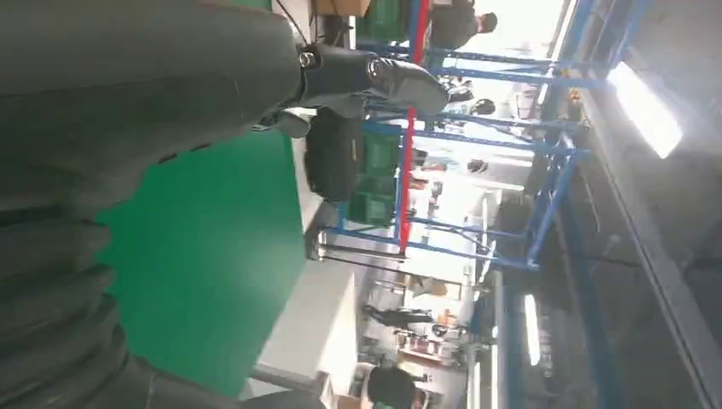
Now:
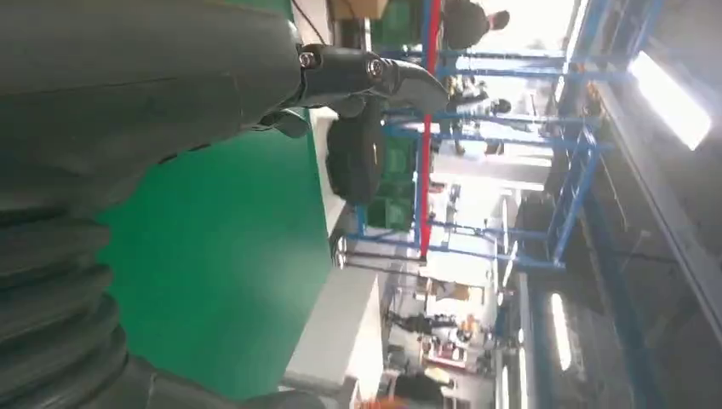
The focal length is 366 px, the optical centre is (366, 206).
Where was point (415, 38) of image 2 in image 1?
[402, 36]
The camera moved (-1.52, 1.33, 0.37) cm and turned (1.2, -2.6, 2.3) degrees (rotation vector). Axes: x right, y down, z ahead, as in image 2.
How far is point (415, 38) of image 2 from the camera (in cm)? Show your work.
Match in image 1: (402, 36)
Lens distortion: small
Without the rotation = (402, 36) rotated by (-1.2, 2.6, -2.3) degrees = (412, 43)
Parallax in y = 43 − 38 = 5 px, too small to triangulate
Depth by eye ≈ 193.5 cm
